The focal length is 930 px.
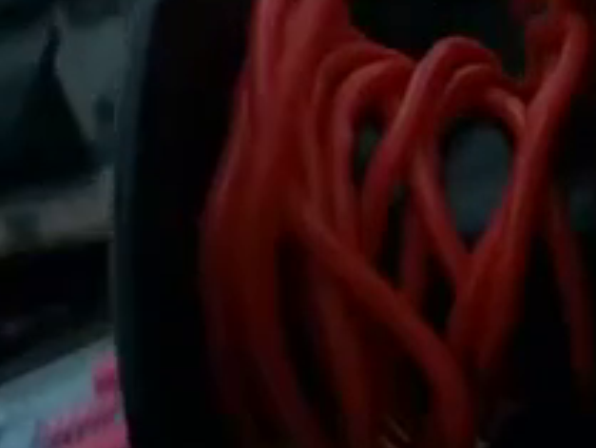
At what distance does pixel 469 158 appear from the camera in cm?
10.2

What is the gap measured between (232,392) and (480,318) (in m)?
0.03

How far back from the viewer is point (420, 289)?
9.6 centimetres

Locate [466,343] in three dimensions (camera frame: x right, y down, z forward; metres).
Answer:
(0.017, 0.012, 0.093)

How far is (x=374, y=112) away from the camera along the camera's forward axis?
4.09 inches

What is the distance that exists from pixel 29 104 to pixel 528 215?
0.10m

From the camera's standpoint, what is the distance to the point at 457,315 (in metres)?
0.09

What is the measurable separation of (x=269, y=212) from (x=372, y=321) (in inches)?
0.61

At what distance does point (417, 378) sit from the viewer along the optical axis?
0.10 m

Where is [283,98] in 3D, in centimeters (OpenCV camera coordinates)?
(-0.1, -1.3, 10.2)

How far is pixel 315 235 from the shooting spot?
0.317 feet

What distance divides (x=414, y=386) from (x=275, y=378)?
0.048ft

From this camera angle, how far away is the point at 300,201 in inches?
3.90

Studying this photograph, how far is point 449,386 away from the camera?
93 mm

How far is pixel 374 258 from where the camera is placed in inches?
3.87

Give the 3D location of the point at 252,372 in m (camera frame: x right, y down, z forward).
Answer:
(-0.004, 0.016, 0.102)
